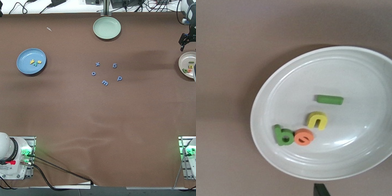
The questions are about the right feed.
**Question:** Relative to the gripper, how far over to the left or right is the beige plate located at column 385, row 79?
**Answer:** Seen from the wrist camera, the beige plate located at column 385, row 79 is offset from the fingertips by 14.6 centimetres to the right.

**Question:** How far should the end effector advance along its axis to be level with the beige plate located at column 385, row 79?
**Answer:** To be level with the beige plate located at column 385, row 79, the gripper must still advance 8.4 centimetres.

